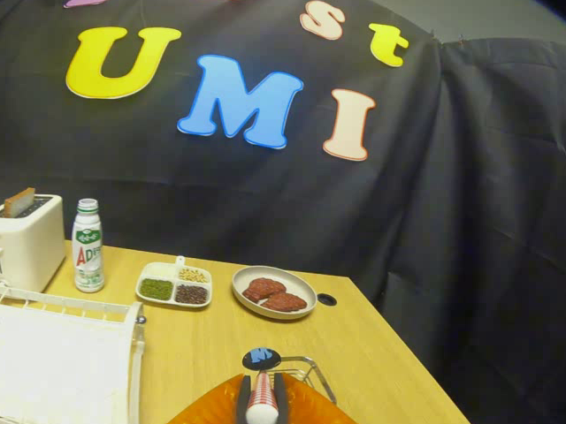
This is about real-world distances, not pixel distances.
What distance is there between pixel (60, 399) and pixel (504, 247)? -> 1163 millimeters
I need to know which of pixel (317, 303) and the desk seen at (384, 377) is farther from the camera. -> Pixel (317, 303)
